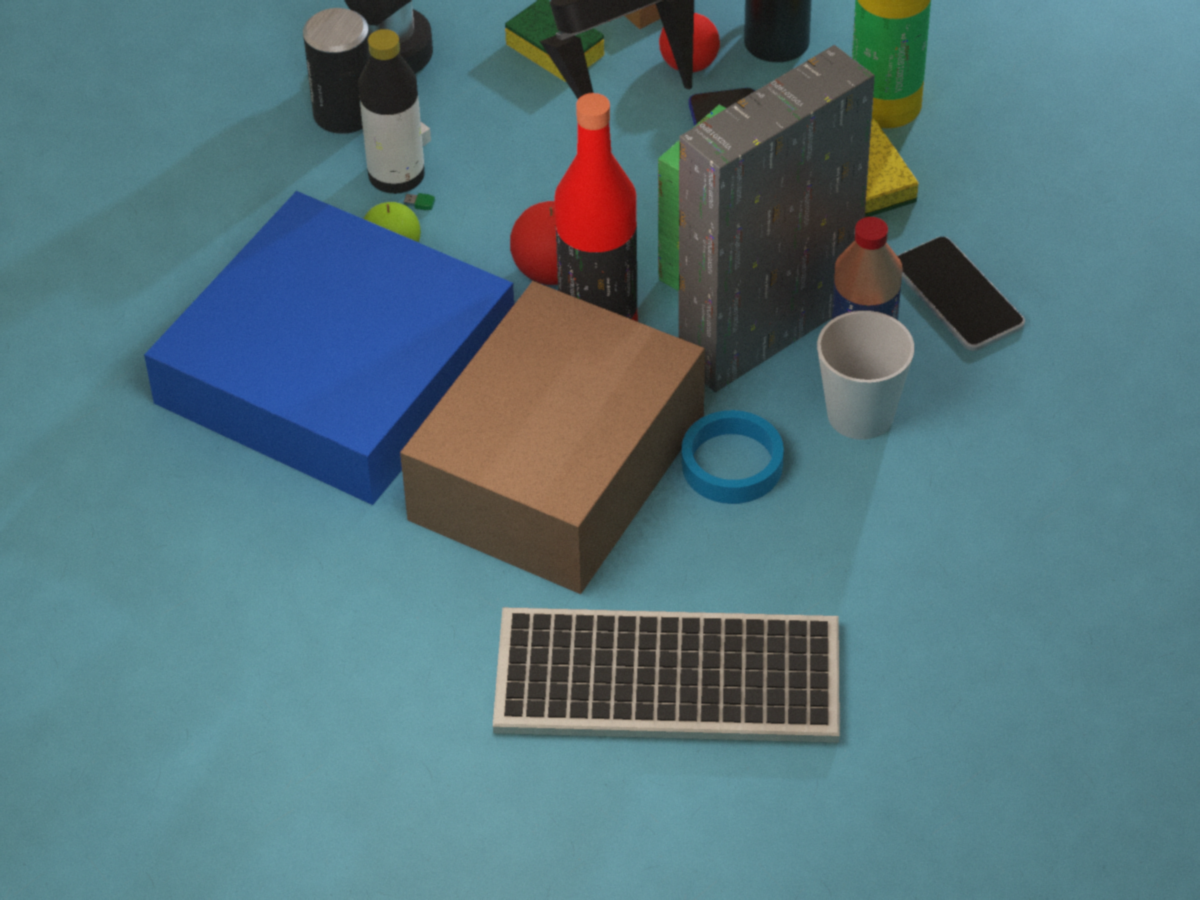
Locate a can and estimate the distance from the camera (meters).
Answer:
(336, 67), 3.029 meters

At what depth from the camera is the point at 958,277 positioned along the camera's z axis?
9.669ft

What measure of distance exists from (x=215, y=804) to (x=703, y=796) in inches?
16.50

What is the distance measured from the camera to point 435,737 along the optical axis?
261.2 cm

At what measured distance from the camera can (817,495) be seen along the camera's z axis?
278.1 centimetres

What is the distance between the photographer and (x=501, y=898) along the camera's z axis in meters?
2.505

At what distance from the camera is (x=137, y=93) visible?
10.340 feet

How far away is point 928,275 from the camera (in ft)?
9.677

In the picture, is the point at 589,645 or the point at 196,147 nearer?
the point at 589,645

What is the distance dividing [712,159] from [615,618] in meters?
0.417

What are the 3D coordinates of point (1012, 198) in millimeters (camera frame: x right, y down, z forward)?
(417, -254, 3028)

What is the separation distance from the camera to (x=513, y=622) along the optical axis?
2670 mm

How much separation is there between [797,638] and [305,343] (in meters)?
0.551

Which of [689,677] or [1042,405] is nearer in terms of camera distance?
[689,677]

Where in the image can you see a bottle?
(391, 117)

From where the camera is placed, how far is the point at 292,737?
2.615 metres

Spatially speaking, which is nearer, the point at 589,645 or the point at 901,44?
the point at 589,645

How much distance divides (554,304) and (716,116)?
25.4cm

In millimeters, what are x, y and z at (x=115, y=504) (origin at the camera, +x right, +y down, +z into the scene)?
(-451, 51, 2789)
